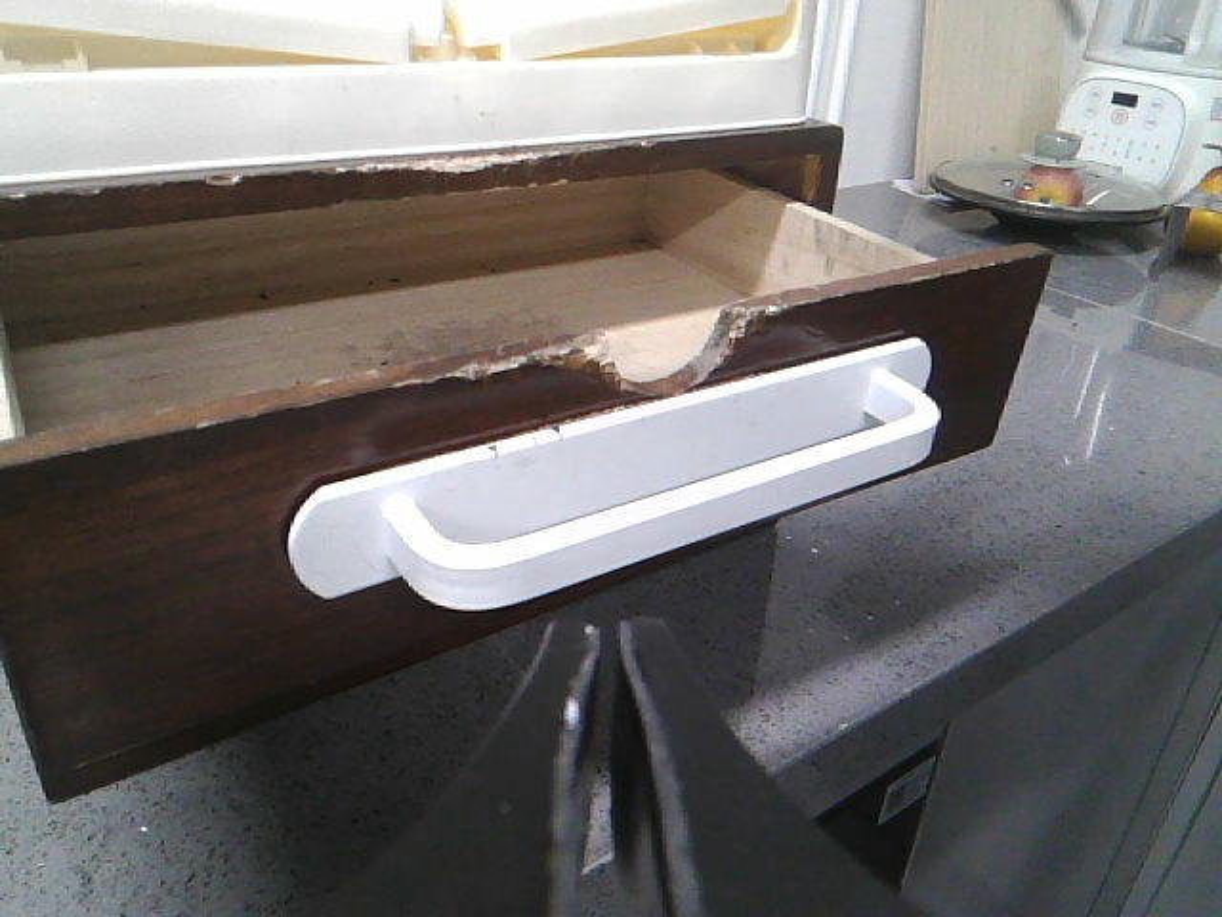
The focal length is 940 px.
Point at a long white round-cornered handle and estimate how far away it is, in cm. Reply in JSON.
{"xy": [472, 524], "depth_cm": 22.8}
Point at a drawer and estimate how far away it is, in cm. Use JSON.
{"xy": [235, 348], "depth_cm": 36.7}
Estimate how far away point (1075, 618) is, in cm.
47.7
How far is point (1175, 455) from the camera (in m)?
0.60
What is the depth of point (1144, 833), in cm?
81.9
